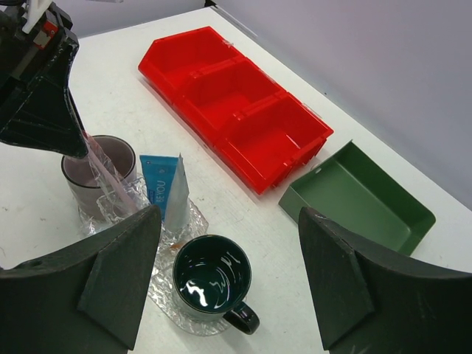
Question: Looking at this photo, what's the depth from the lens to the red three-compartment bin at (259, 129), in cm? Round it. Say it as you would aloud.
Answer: Fifty-seven centimetres

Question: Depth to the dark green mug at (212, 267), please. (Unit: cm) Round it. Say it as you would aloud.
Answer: Forty centimetres

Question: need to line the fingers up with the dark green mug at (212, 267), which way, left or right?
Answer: Left

